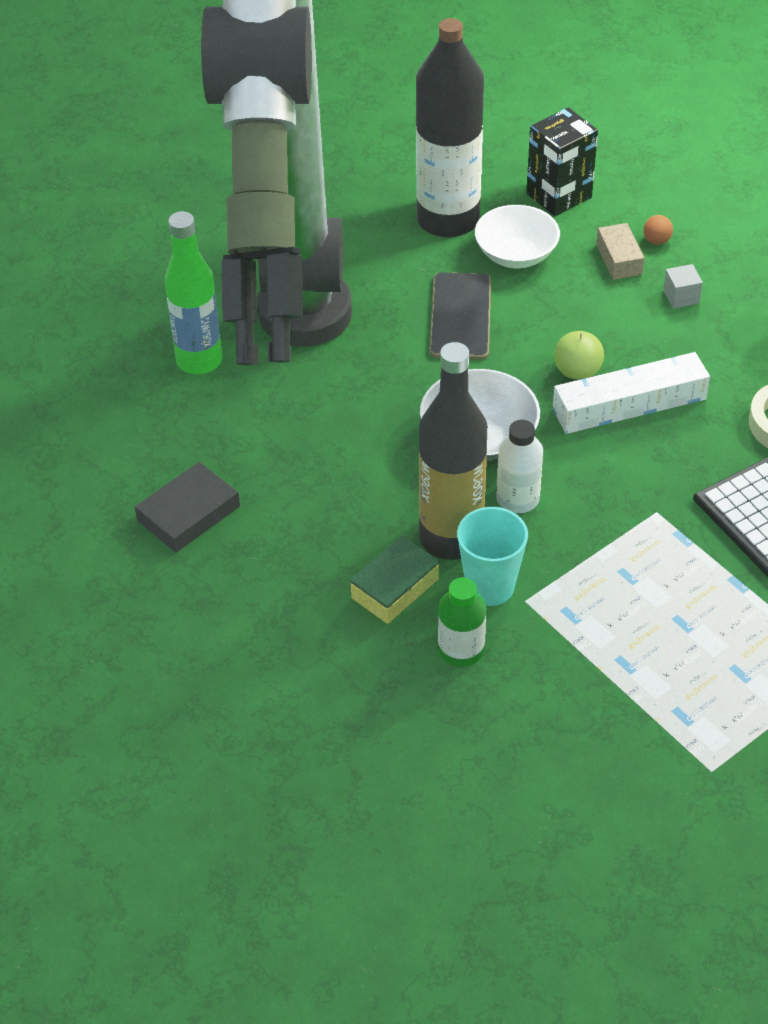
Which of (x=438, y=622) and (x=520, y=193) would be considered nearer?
(x=438, y=622)

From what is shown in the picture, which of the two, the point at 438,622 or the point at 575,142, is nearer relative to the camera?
the point at 438,622

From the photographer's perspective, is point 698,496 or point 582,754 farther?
point 698,496

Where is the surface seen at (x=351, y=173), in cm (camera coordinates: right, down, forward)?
(-4.6, -48.2, 258.6)

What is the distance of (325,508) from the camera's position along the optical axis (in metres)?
2.177

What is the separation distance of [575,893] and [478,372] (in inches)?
27.88

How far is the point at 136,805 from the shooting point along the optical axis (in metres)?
1.913

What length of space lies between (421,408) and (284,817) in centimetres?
57.0

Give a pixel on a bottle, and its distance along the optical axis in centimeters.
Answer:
(519, 468), 210.7 centimeters

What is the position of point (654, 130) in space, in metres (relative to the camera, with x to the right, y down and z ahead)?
(0.393, -0.554, 2.639)

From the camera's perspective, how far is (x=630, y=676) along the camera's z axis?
2.010 meters

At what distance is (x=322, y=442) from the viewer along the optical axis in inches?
88.48

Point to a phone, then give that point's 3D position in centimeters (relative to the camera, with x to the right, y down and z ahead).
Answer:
(461,313), at (10.2, -26.0, 238.2)

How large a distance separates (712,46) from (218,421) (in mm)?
1051

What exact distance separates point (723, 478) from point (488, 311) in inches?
15.69

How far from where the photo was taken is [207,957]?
1798 mm

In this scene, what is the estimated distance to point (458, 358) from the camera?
191.3cm

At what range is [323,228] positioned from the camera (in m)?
2.248

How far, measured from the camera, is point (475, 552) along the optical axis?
2.084 metres
